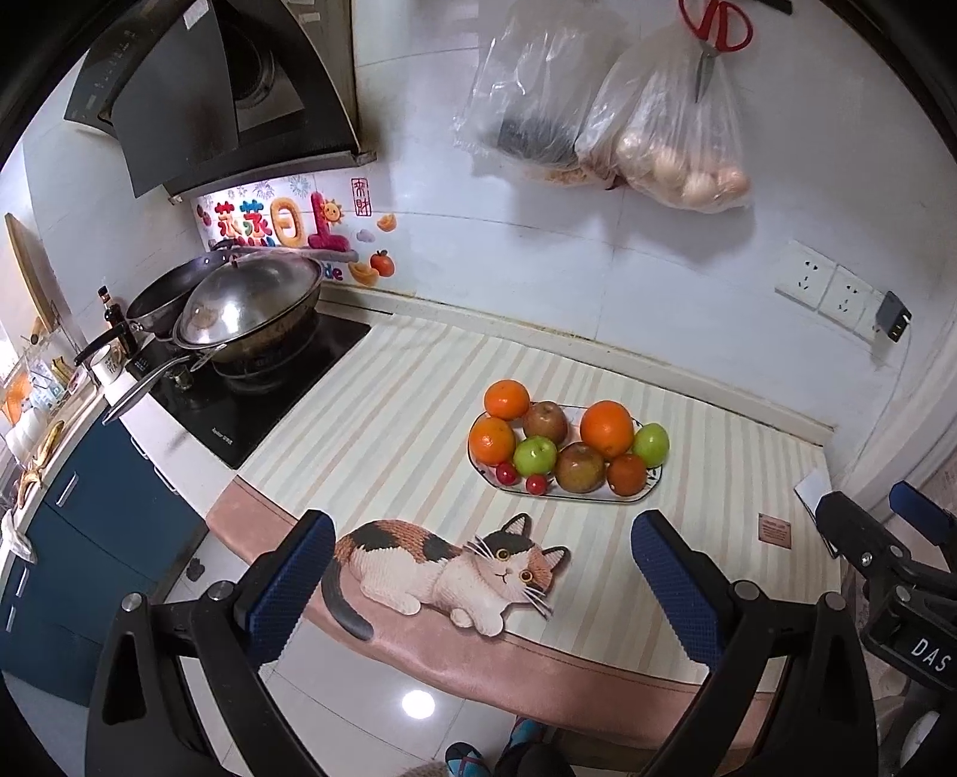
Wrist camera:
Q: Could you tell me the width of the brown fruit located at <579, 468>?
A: About 6 centimetres.
